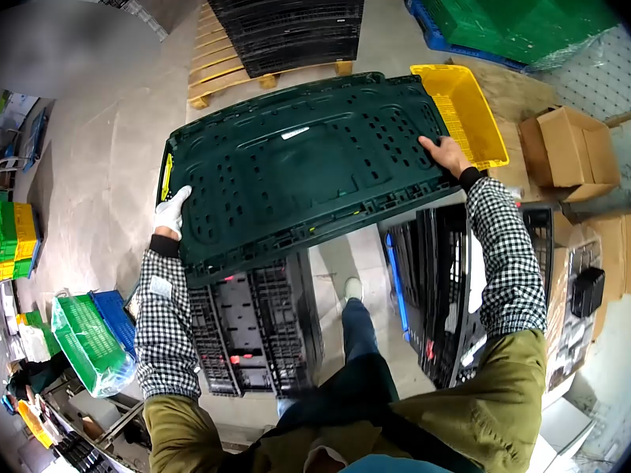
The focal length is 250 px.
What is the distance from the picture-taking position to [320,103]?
53.1 cm

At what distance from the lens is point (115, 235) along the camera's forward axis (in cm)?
135.2

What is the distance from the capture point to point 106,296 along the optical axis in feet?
4.138

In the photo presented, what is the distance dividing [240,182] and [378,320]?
1.149 metres

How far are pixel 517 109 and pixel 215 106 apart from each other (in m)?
2.040

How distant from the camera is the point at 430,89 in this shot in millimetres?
1121

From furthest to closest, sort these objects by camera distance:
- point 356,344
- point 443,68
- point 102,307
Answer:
1. point 102,307
2. point 443,68
3. point 356,344

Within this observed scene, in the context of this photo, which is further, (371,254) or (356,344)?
(371,254)

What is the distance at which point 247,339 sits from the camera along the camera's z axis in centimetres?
71.4

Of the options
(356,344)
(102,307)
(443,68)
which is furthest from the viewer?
(102,307)

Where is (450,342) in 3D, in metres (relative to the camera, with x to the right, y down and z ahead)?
(0.396, 0.308, 0.586)

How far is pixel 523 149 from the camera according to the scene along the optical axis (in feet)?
3.459

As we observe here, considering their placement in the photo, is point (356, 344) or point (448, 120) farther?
point (448, 120)

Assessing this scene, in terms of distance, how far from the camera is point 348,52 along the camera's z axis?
1.011m

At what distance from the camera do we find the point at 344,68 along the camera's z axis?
1169 mm

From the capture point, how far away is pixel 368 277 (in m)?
1.283

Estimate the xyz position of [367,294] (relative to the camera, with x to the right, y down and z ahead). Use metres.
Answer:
(0.286, 0.320, 1.292)

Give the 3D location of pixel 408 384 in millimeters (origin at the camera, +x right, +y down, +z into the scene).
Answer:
(611, 972, 1300)

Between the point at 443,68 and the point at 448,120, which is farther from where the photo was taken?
the point at 448,120

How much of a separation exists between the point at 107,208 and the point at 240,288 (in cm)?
161.8

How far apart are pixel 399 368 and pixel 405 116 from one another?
1.408 metres

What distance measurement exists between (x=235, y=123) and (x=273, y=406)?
54.79 inches

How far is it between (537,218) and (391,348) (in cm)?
108.6
